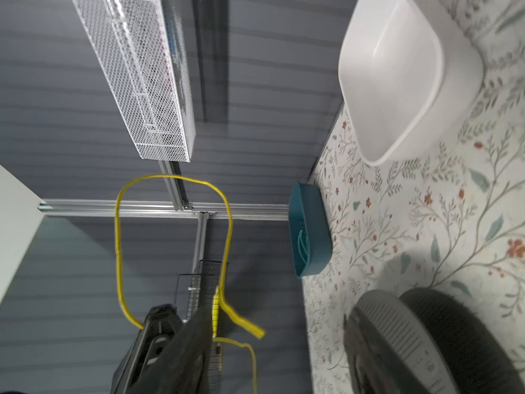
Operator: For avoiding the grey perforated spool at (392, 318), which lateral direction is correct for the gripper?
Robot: left
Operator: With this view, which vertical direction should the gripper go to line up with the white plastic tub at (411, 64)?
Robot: up
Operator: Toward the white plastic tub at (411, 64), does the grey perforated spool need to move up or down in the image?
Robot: up
